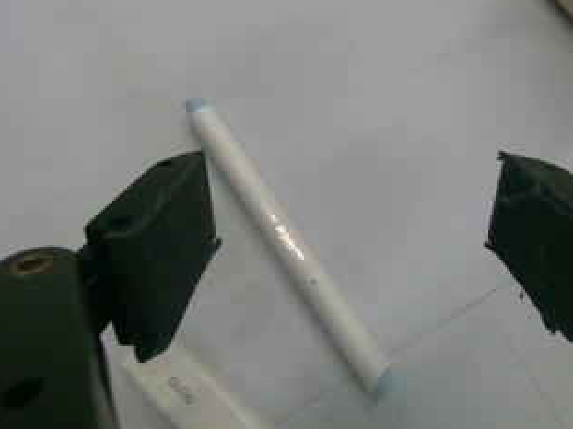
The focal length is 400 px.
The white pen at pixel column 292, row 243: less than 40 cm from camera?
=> Yes.
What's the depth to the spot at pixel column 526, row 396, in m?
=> 0.149 m.
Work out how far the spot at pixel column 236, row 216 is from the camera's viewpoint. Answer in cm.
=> 17.3 cm.
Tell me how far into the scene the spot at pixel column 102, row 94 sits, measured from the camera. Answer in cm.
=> 19.3 cm.
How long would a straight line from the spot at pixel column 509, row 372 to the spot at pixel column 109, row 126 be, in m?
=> 0.201 m.
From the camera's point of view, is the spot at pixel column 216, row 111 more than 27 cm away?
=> No.
